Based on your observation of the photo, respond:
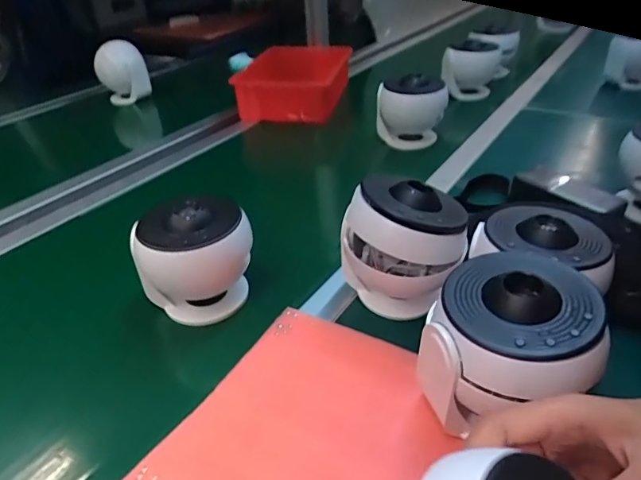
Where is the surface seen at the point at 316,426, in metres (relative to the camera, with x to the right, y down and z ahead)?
(-0.004, 0.155, 0.393)

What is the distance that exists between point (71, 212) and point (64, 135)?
83.3 centimetres

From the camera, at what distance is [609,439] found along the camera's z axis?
0.22 meters

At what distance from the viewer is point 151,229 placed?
1.540ft

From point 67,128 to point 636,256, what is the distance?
57.67 inches

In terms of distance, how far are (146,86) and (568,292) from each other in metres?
1.10

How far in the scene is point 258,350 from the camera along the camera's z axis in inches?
17.74

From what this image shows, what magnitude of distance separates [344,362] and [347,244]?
0.368 ft

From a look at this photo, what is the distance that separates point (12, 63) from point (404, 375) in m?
1.48

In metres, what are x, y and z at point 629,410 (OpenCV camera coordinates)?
(0.150, 0.083, 0.229)

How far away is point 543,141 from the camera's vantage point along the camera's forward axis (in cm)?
92.8

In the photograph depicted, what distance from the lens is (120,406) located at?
2.961ft

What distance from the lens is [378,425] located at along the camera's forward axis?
38.7cm

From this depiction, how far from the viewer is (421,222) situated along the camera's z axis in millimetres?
397

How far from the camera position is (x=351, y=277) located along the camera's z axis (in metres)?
0.51

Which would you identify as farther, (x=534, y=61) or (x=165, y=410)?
(x=534, y=61)

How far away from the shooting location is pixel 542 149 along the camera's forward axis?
0.93 meters

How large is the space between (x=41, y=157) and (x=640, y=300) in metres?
1.60

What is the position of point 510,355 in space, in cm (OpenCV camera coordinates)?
(11.8, 7.1, 29.2)

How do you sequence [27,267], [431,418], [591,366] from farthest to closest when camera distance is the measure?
[27,267] → [431,418] → [591,366]

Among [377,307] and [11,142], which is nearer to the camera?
[377,307]

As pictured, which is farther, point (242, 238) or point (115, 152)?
point (115, 152)

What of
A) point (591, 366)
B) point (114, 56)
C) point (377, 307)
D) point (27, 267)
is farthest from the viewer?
point (114, 56)
